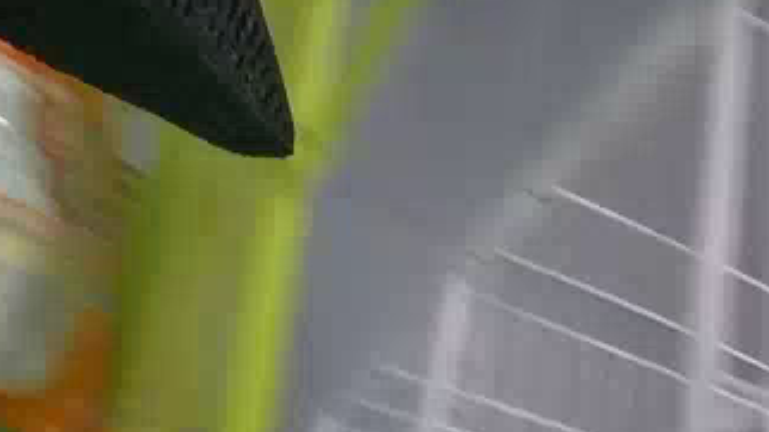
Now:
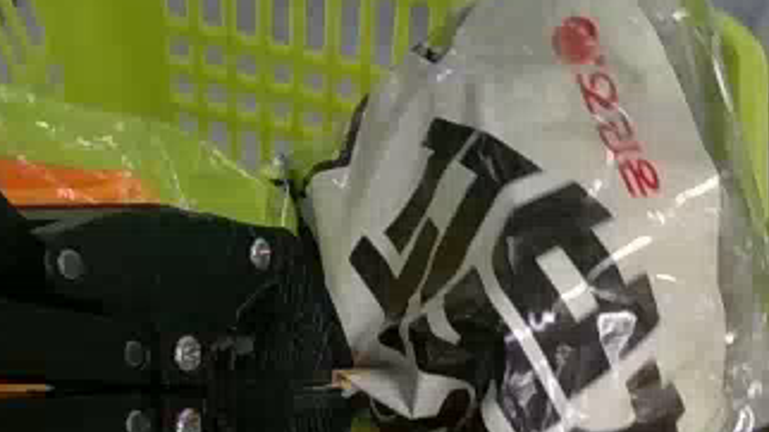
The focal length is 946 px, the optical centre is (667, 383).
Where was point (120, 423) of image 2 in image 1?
out of view
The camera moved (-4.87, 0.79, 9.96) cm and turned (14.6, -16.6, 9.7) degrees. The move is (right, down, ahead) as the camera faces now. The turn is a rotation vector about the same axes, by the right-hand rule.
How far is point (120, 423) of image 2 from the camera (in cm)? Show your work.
Same point in image 1: out of view, so can't triangulate
Estimated depth ≈ 12.2 cm
